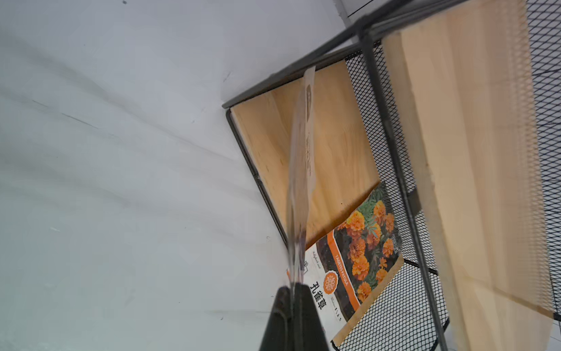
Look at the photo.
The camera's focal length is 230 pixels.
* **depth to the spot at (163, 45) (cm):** 18.0
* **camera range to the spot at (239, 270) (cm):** 22.8
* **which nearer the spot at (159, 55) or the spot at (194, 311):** spot at (159, 55)
